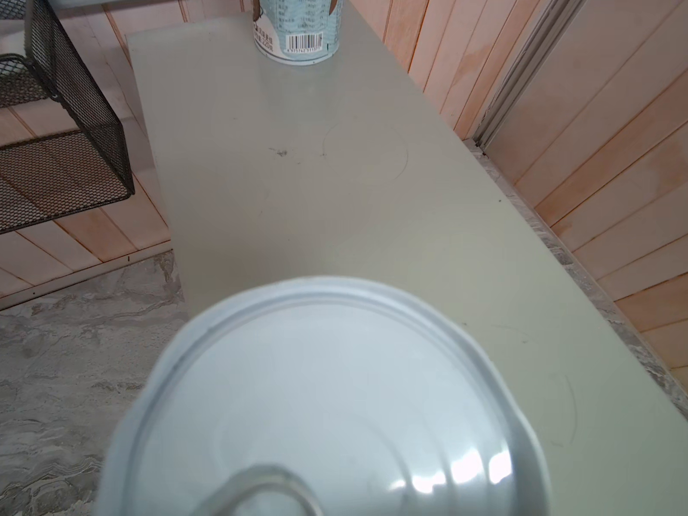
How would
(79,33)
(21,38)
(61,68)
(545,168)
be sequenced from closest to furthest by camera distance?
1. (21,38)
2. (61,68)
3. (79,33)
4. (545,168)

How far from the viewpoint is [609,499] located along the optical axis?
0.442 feet

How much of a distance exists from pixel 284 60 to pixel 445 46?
0.427m

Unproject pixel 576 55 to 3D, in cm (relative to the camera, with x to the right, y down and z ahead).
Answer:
(42.4, -34.7, 58.8)

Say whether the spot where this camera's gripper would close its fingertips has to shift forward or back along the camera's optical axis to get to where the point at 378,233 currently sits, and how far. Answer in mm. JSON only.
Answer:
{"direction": "forward", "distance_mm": 88}

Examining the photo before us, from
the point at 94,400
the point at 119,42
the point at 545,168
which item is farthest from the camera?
the point at 545,168

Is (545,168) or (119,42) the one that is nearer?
(119,42)

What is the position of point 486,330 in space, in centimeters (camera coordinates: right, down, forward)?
(7.5, 3.7, 16.2)

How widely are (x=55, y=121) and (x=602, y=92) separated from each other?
862 mm

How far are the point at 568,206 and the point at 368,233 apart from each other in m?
0.702

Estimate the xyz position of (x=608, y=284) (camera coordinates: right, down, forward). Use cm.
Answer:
(55.6, 5.3, 66.8)

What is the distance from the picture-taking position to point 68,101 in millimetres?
201

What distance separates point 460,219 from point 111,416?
20.98 inches

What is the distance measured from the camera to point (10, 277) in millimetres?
444

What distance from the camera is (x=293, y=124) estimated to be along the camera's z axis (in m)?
0.212

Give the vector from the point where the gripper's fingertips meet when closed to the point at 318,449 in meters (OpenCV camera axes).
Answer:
(0.003, -0.006, -0.017)

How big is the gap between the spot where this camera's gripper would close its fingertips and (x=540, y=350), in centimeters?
13.2

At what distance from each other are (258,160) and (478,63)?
1.986 ft

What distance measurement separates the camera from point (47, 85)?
18.5 centimetres

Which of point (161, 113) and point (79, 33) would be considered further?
point (79, 33)

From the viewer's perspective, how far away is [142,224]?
1.646ft

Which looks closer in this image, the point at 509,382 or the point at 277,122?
the point at 509,382

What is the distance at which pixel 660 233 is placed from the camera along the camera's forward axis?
0.572m

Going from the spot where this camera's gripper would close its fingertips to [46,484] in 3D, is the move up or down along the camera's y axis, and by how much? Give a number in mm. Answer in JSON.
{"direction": "down", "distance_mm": 240}

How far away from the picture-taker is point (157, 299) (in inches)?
19.06

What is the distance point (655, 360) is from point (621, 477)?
0.679 meters

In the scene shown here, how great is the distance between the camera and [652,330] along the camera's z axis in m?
0.625
